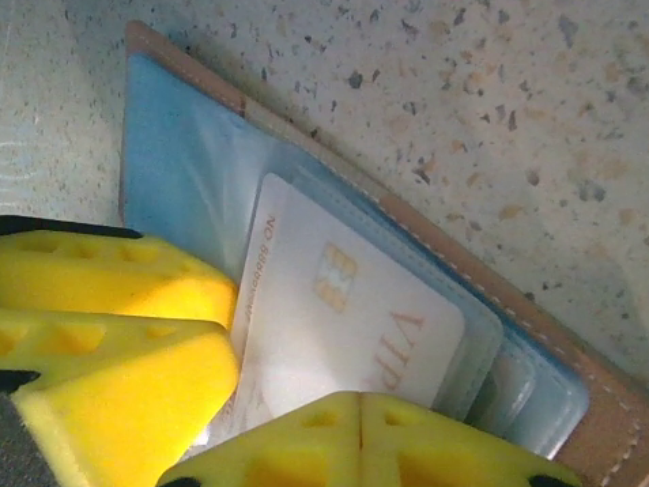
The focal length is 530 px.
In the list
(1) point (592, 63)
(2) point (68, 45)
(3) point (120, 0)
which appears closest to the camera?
(1) point (592, 63)

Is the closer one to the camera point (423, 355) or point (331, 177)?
point (423, 355)

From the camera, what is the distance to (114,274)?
12.8cm

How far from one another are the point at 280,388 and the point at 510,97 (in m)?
0.076

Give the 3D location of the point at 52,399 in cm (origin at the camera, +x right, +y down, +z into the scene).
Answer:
(-4.2, 2.4, 8.6)

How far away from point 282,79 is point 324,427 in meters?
0.076

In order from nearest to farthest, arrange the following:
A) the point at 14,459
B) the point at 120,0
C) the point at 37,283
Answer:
the point at 14,459, the point at 37,283, the point at 120,0

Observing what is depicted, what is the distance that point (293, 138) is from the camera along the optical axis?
0.384ft

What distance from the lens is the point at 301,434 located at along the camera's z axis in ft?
0.246

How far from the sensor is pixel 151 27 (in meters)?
0.164

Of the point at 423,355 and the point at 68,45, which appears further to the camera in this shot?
the point at 68,45

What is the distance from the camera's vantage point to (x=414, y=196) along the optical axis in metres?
0.095

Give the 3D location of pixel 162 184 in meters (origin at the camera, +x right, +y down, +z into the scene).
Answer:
(-0.045, -0.017, 0.151)

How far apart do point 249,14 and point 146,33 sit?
51 mm

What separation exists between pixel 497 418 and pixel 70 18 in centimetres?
22.5

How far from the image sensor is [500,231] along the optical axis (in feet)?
0.271

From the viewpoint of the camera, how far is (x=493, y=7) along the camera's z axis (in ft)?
0.257

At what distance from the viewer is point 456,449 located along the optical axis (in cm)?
7.0

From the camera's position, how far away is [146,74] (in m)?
0.149

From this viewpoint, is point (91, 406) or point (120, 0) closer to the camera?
point (91, 406)

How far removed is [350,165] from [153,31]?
0.298 feet

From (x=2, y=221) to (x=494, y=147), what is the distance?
4.98 inches

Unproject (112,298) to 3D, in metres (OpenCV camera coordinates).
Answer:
(-0.050, 0.013, 0.129)
